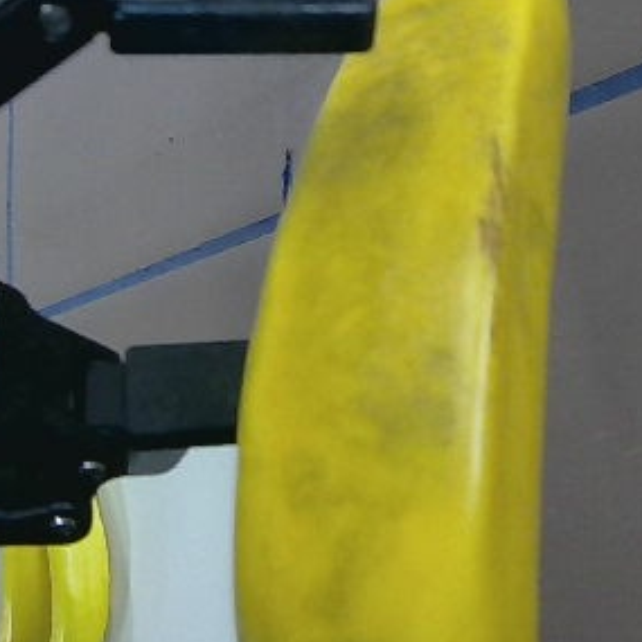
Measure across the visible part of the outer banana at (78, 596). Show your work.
Actual span ≈ 4.1 cm
Edges: (51, 596), (109, 598)
Span in the image = √((109 - 51)² + (598 - 596)²) = 58 px
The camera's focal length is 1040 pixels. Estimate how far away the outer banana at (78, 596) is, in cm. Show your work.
Distance from the camera = focal length × actual span / span in the image = 1040 × 4.1 / 58 = 73.5 cm
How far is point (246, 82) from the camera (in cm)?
65.2
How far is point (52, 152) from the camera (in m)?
0.87
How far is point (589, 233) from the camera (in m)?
0.43
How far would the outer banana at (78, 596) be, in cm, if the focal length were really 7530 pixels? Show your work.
Distance from the camera = focal length × actual span / span in the image = 7530 × 4.1 / 58 = 532.3 cm
